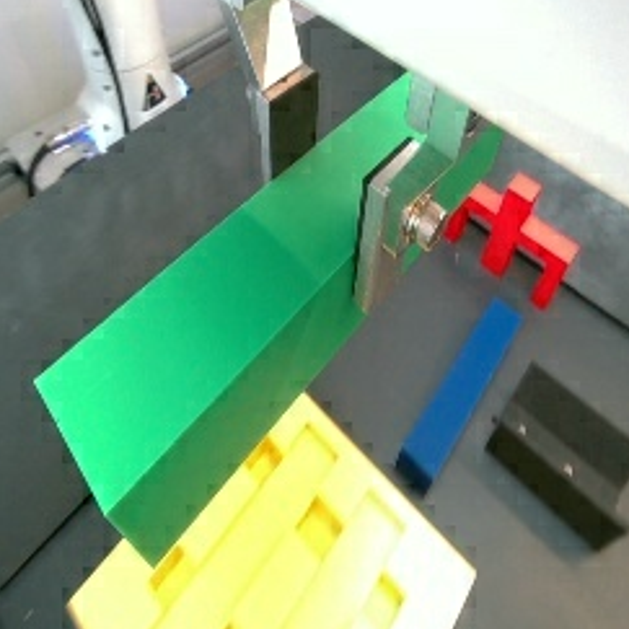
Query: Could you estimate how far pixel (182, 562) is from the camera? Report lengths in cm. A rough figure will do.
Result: 34 centimetres
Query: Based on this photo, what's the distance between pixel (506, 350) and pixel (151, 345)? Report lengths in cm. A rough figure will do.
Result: 42 centimetres
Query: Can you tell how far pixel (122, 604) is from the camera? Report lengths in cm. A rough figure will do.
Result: 31 centimetres
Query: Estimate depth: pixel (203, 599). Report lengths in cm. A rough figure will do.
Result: 32 centimetres
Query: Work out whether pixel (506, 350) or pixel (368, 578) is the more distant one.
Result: pixel (506, 350)
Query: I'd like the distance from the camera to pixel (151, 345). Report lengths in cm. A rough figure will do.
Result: 12 centimetres
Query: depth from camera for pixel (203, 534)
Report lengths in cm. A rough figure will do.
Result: 33 centimetres
